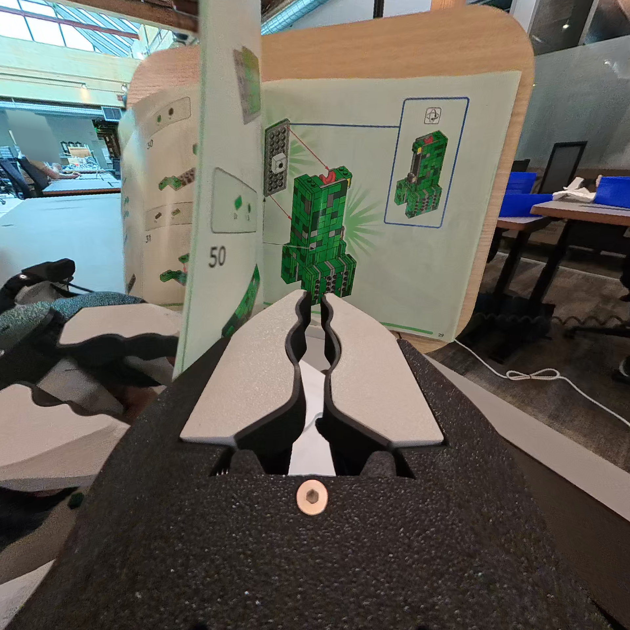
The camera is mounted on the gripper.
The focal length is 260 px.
[request] distance camera point x=586, y=66
No need to be exact.
[reply] 230cm.
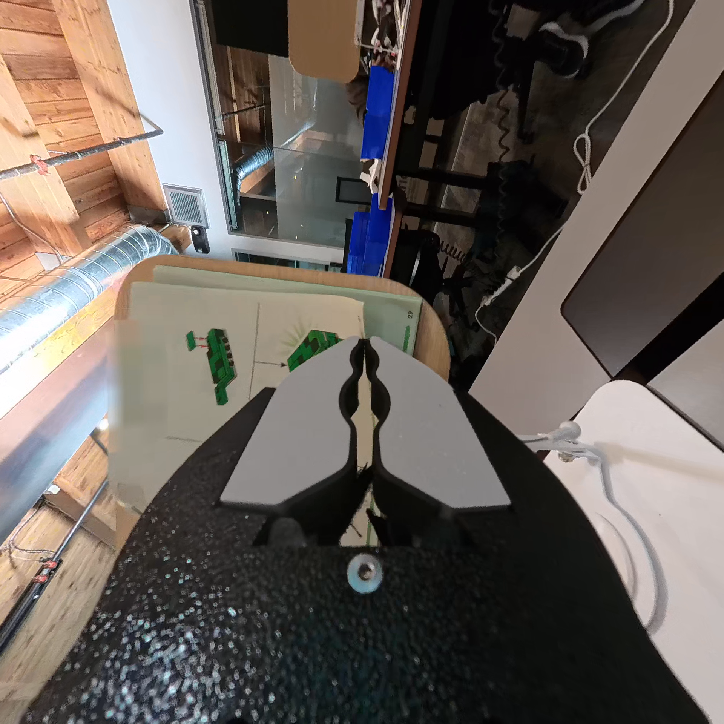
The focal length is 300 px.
[request] distance camera the open instruction booklet near x=243, y=352
No need to be exact.
[reply] 18cm.
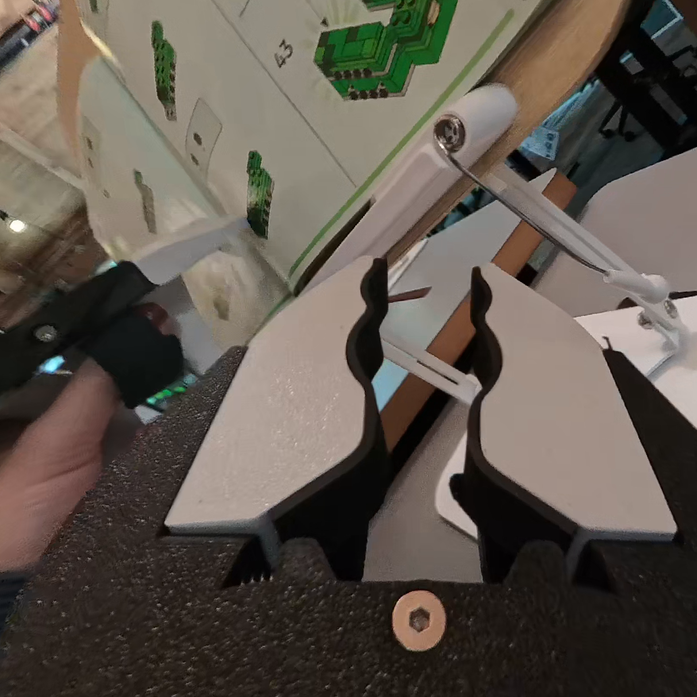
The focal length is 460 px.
[request] distance camera point x=289, y=9
No need to be exact.
[reply] 16cm.
